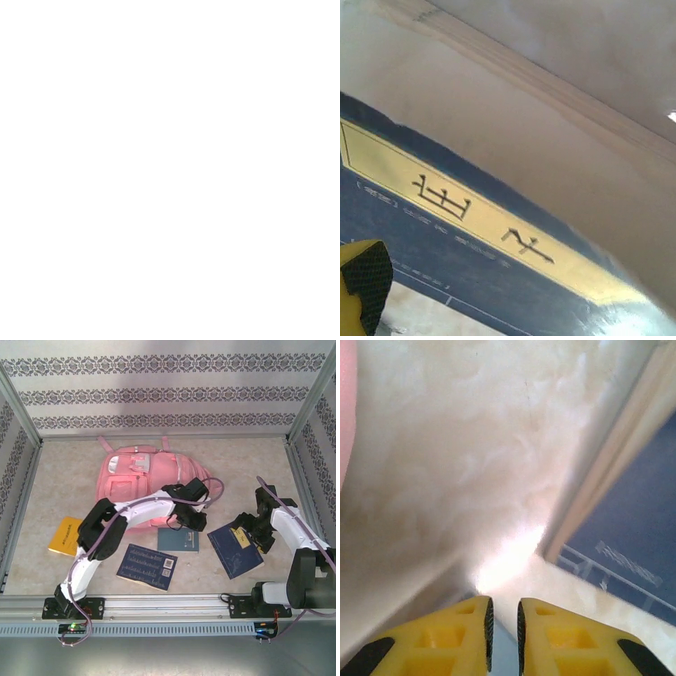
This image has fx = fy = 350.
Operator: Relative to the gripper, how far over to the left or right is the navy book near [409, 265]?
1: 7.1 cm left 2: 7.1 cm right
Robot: 1: 7.1 cm left
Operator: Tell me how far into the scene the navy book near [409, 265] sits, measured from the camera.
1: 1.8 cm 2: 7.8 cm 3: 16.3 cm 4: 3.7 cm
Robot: 3: 16.3 cm
